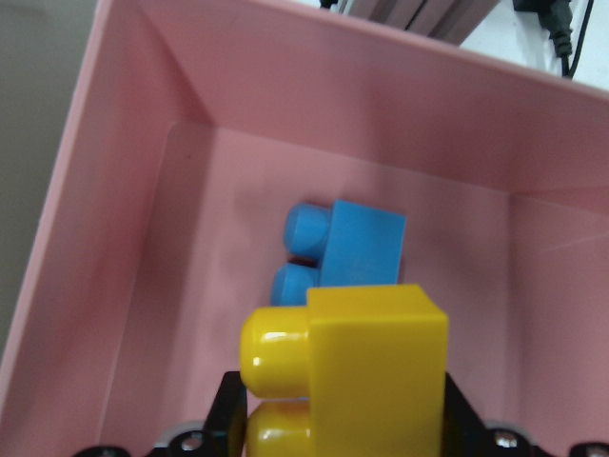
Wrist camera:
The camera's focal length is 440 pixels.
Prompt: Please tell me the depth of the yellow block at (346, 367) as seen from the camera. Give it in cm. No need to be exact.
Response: about 12 cm

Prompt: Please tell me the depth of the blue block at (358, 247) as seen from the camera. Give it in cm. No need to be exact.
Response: about 22 cm

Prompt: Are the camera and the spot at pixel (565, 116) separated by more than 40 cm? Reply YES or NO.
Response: NO

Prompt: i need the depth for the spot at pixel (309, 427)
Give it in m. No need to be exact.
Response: about 0.13 m

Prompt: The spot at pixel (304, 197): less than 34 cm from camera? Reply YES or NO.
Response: YES

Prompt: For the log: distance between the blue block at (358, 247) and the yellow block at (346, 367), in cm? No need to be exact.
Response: about 10 cm

